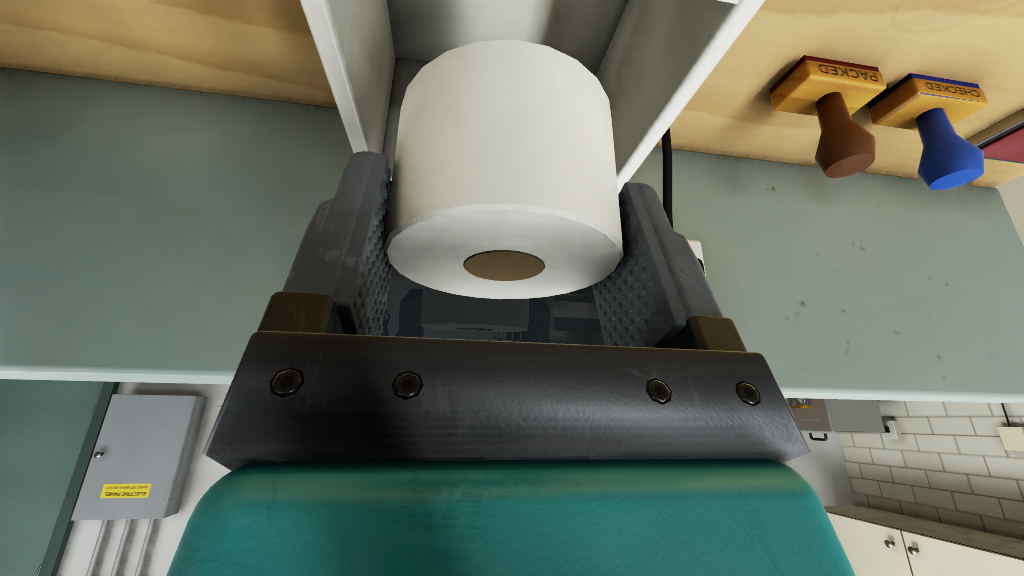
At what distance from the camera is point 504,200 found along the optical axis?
3.36 inches

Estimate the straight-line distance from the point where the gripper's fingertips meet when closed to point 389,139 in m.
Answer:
0.104

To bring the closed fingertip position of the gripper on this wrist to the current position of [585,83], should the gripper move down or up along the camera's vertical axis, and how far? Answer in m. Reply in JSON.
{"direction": "up", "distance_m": 0.032}

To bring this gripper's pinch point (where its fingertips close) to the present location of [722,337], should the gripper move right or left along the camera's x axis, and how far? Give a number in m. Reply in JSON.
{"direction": "right", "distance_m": 0.049}

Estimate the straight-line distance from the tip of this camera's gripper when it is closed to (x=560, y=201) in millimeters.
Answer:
43

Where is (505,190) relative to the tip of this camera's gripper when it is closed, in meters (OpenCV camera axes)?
(0.002, 0.002, -0.043)

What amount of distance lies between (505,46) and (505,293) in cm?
7.7

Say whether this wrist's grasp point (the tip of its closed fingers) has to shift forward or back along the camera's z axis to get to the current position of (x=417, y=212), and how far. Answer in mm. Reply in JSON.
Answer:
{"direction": "back", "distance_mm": 38}

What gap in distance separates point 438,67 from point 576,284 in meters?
0.077

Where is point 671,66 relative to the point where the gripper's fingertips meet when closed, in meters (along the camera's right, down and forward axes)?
(0.061, -0.057, 0.013)

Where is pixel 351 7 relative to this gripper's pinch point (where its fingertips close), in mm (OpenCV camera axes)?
(-52, -72, 4)

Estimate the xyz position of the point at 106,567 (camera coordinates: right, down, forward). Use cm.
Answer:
(-191.0, 131.7, 183.3)

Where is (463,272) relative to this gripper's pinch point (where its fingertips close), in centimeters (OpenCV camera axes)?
(-1.2, 1.9, -0.6)

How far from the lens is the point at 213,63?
25.8cm

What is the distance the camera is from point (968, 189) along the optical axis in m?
0.370

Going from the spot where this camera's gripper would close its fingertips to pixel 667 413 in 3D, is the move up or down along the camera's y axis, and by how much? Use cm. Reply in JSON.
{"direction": "down", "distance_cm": 4.5}

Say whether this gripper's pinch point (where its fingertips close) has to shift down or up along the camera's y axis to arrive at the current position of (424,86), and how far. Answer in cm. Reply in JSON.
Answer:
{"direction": "up", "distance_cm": 3.0}

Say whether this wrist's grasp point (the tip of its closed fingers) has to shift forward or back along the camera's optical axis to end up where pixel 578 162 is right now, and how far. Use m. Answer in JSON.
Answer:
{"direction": "back", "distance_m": 0.035}

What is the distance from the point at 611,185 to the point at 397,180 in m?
0.057

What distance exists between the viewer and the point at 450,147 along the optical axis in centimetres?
9.3
